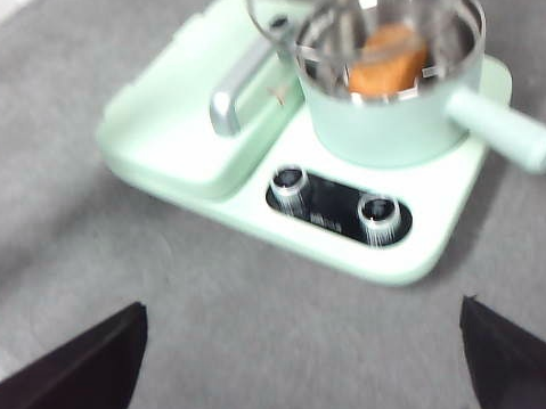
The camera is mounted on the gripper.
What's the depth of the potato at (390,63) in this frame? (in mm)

Looks like 406mm.

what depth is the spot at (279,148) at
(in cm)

I'd say 49.0cm.

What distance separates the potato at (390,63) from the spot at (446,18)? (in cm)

They're about 5.8cm apart.

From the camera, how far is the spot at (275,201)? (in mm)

450mm, roughly.

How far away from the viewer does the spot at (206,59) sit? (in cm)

Around 54.7cm.

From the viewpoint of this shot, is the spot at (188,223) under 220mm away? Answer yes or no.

no

